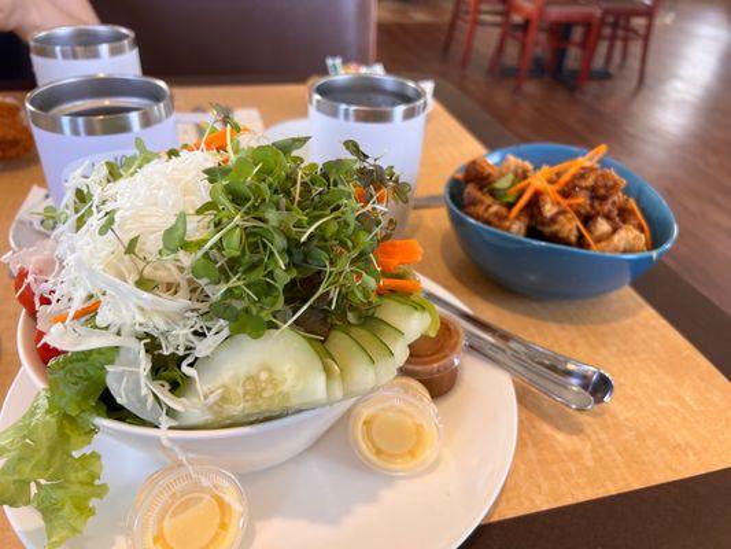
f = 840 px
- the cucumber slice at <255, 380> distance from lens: 338 mm
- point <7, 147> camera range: 634 mm
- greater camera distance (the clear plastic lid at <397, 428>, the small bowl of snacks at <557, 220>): the small bowl of snacks
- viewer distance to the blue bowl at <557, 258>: 485 mm
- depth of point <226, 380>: 337 mm
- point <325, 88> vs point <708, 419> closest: point <708, 419>
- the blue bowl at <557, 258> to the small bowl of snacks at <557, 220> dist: 40 mm
